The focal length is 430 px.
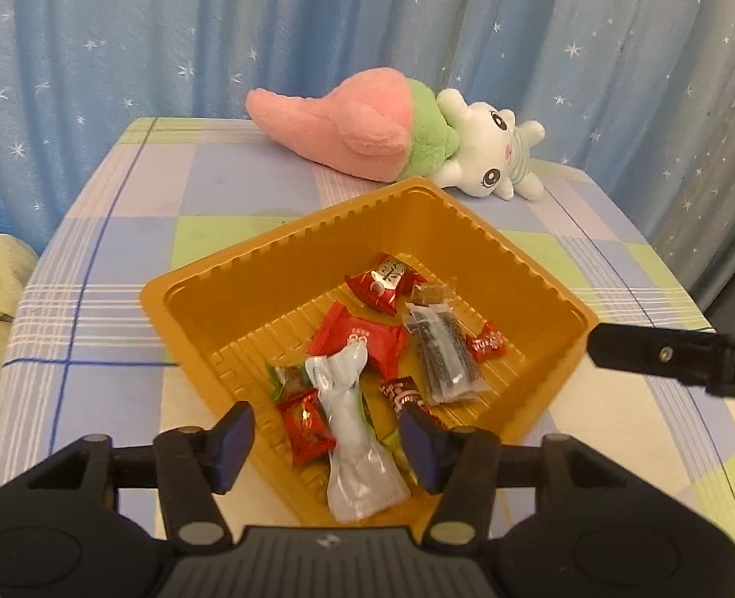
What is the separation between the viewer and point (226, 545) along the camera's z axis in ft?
0.183

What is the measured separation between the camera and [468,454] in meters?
0.090

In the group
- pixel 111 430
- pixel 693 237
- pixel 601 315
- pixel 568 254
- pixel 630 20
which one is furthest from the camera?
pixel 693 237

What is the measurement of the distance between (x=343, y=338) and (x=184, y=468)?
0.737 ft

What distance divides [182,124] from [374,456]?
1.770 ft

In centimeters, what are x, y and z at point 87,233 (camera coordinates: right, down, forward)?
(-26.8, -6.5, 34.6)

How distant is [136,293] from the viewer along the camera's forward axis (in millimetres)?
313

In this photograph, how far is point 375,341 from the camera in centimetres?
30.0

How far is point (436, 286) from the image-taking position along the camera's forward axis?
355mm

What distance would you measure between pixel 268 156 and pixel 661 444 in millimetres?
548

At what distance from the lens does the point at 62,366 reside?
251mm

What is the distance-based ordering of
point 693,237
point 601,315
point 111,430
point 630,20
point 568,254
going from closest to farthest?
1. point 111,430
2. point 601,315
3. point 568,254
4. point 630,20
5. point 693,237

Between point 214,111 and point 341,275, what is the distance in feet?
1.423

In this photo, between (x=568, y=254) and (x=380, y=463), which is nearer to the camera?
(x=380, y=463)

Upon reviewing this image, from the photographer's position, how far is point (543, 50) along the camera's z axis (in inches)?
24.63

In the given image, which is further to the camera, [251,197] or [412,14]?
[412,14]

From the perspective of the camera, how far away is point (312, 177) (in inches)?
19.45

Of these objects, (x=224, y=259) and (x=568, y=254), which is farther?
(x=568, y=254)

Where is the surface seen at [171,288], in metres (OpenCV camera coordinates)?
(-0.120, -0.007, 0.245)

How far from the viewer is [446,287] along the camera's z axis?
39.1cm

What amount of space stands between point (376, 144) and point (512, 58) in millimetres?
474

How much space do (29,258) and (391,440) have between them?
72.9 cm

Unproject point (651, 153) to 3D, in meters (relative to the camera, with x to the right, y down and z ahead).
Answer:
(0.686, -0.343, 0.817)
